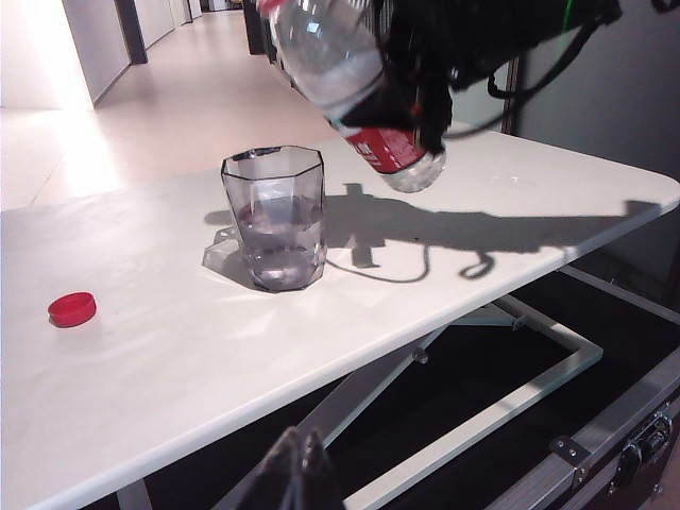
<question>What lateral offset separates the cap from the gripper's fingertips? Reply in plain English.</question>
<answer>That's 20.8 centimeters left.</answer>
<question>Determine if the end effector, advanced 20 centimeters along its pointing direction, would still be short of the cap. Yes or no?</question>
<answer>yes</answer>
<question>From fingertips to the mug, what's the distance? Reply in plain English.</question>
<answer>Around 28.7 centimeters, I'd say.</answer>
